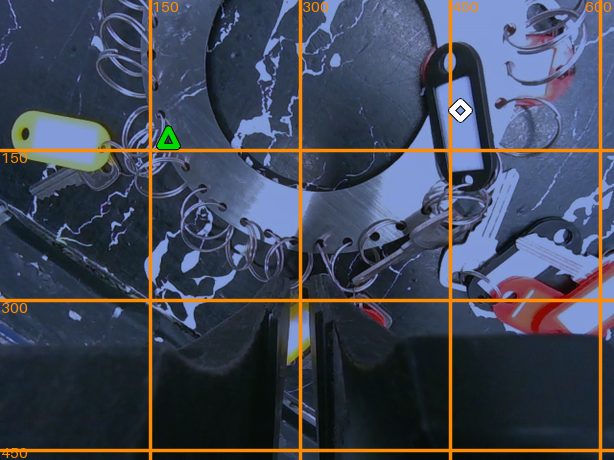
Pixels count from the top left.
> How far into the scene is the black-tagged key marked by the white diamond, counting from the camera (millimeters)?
125mm
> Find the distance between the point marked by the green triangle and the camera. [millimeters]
162mm
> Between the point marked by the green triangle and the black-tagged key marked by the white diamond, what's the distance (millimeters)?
117mm
